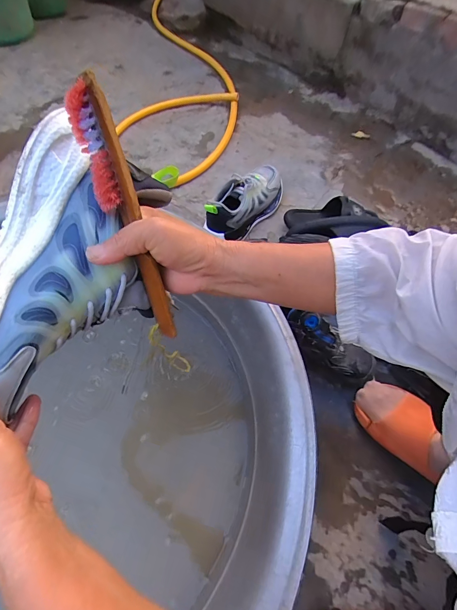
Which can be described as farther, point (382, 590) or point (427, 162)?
point (427, 162)

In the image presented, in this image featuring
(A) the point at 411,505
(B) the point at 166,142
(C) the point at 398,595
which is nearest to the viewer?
(C) the point at 398,595

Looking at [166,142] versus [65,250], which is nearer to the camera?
[65,250]

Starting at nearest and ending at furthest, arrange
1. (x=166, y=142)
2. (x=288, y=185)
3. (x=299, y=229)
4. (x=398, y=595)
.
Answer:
(x=398, y=595)
(x=299, y=229)
(x=288, y=185)
(x=166, y=142)

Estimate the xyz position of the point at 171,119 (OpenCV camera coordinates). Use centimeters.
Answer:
(-18.6, -60.4, 108.3)

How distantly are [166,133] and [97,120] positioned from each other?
90.5 cm

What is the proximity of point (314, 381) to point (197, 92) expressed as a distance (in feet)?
3.72

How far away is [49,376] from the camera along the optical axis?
54.9 cm

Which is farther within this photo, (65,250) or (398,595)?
(398,595)

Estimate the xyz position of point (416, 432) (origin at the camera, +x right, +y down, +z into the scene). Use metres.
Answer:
(0.298, 0.203, 0.528)

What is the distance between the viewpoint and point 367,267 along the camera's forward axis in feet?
0.97

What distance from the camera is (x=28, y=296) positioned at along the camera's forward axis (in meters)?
0.26

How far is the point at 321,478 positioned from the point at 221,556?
0.20m

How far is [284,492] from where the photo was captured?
1.188ft

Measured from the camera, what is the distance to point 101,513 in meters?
0.47

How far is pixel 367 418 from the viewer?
1.873 ft

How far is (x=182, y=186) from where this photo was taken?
3.060 ft

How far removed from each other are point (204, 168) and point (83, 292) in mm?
789

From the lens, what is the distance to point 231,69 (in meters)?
1.42

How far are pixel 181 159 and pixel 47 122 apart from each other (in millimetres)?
767

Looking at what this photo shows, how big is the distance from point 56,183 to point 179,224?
4.22 inches

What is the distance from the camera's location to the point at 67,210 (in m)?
0.28

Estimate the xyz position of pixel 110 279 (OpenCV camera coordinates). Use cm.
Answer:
(-10.0, -2.1, 28.2)
